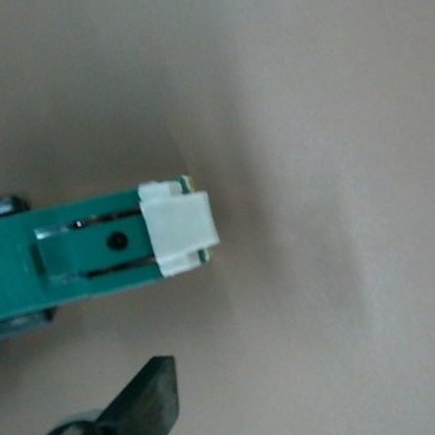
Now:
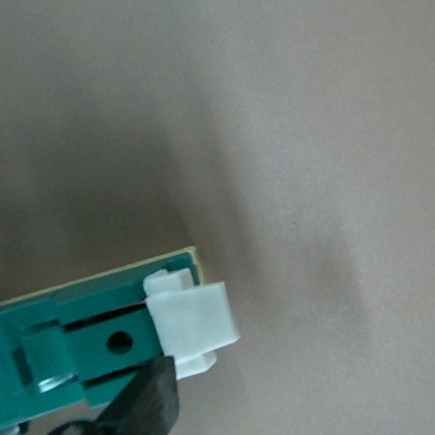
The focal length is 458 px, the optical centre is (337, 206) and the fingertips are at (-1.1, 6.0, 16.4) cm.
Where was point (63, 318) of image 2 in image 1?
[71, 220]
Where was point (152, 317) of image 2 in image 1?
[144, 220]
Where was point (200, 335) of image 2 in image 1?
[185, 236]
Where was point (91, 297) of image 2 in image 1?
[95, 203]
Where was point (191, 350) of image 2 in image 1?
[176, 249]
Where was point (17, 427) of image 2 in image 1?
[31, 313]
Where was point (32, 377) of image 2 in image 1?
[45, 270]
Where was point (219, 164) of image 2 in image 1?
[216, 104]
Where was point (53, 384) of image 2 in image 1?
[62, 278]
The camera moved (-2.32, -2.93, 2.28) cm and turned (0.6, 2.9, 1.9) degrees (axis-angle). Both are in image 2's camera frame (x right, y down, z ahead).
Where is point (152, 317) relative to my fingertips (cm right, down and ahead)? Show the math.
Same point in image 1: (144, 220)
Lens distortion: small
Corrected for the turn = (144, 220) rotated by (-0.6, -2.9, -1.9) degrees = (117, 232)
Shift in y = 232 − 317 = -85 px
Pixels from centre = 232 − 206 = 26 px
Depth = (focal length × move down − pixels from centre × move ahead) ÷ shift = (458 × (-2.93) − 26 × 2.28) ÷ (-85) = (-1341.94 − 59.28) ÷ (-85) = -1401.22 ÷ (-85) = 16.5 cm
Right of the camera = (x − centre x) × depth ÷ focal length = (152 − 337) × 16.5 ÷ 458 = -6.7 cm
Down from the camera = (y − centre y) × depth ÷ focal length = (317 − 206) × 16.5 ÷ 458 = 4.0 cm
From the fingertips = (right, down, depth) − fingertips = (-6.7, 4.0, 16.5) − (-1.1, 6.0, 16.4) = (-5.6, -2.0, 0.1) cm
If I closed now, would that point be between the fingertips? no
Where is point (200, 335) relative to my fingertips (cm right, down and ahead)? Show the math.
Same point in image 1: (185, 236)
Lens distortion: small
Corrected for the turn = (185, 236) rotated by (-0.6, -2.9, -1.9) degrees = (160, 247)
Shift in y = 247 − 335 = -88 px
Pixels from centre = 247 − 206 = 41 px
Depth = (focal length × move down − pixels from centre × move ahead) ÷ shift = (458 × (-2.93) − 41 × 2.28) ÷ (-88) = (-1341.94 − 93.48) ÷ (-88) = -1435.42 ÷ (-88) = 16.3 cm
Right of the camera = (x − centre x) × depth ÷ focal length = (200 − 337) × 16.3 ÷ 458 = -4.9 cm
Down from the camera = (y − centre y) × depth ÷ focal length = (335 − 206) × 16.3 ÷ 458 = 4.6 cm
From the fingertips = (right, down, depth) − fingertips = (-4.9, 4.6, 16.3) − (-1.1, 6.0, 16.4) = (-3.8, -1.4, -0.1) cm
If I closed now, would that point be between the fingertips? maybe
